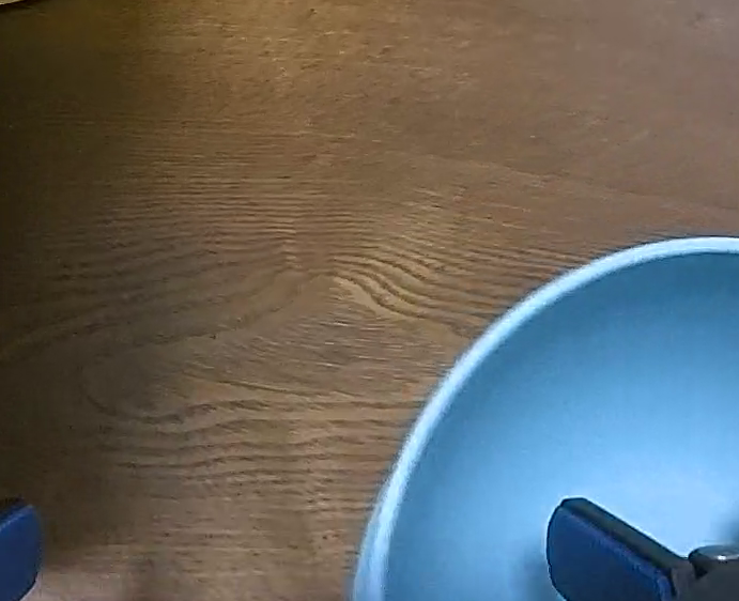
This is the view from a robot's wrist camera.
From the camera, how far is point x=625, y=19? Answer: Roughly 408 mm.
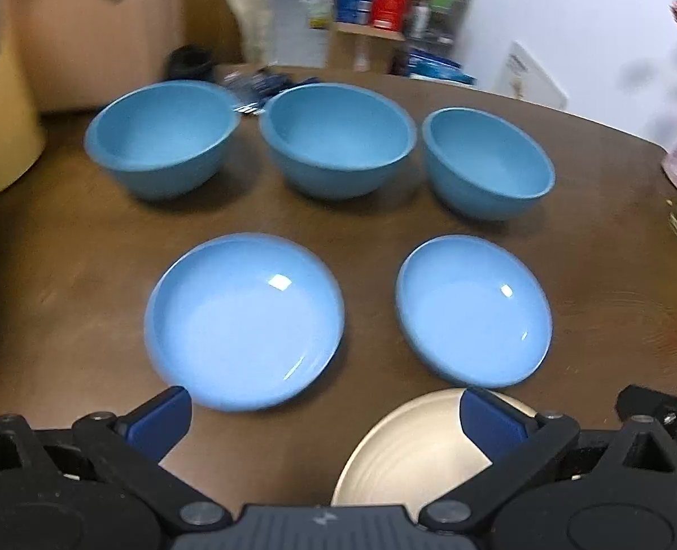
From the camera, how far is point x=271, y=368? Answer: Roughly 314 mm.
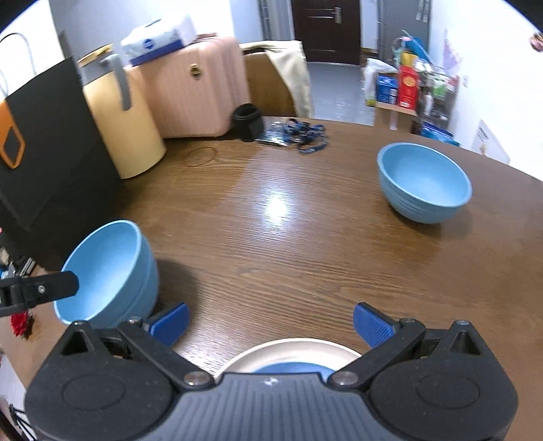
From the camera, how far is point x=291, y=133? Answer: Roughly 509 mm.
